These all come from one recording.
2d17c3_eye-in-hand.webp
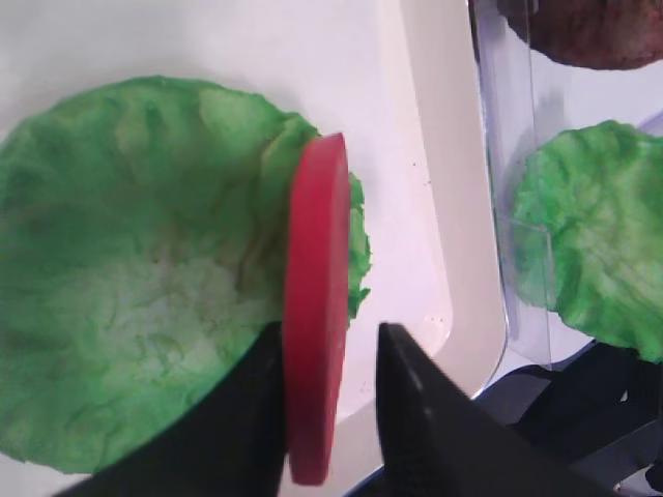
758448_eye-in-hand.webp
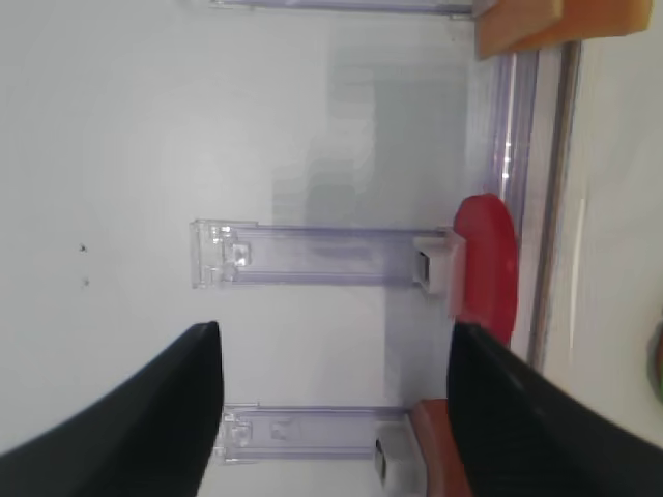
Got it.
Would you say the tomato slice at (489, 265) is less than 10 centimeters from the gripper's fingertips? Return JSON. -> {"estimate": false}
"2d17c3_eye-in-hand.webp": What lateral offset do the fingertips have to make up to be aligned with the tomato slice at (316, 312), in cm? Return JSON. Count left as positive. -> {"left_cm": 0.4}
